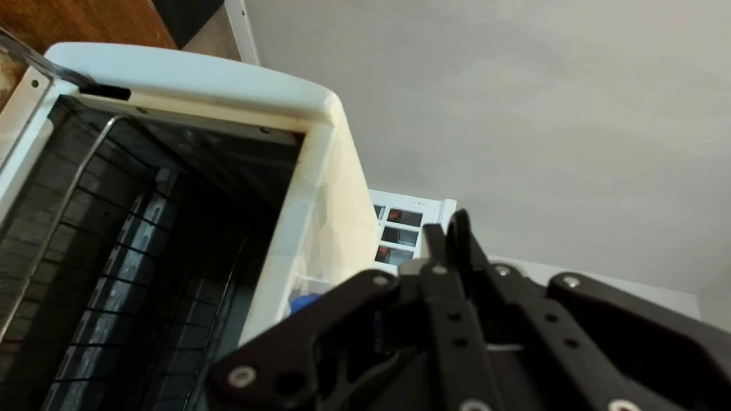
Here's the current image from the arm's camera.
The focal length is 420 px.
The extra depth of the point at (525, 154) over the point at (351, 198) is 1.61 metres.
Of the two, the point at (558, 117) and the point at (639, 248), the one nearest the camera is the point at (558, 117).
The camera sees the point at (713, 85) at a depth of 1.46 metres.
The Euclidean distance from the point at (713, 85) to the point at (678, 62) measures 0.16 metres.
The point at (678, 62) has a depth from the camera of 1.44 metres.
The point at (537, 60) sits 1.55 metres from the camera.
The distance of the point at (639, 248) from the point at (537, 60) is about 1.20 metres.
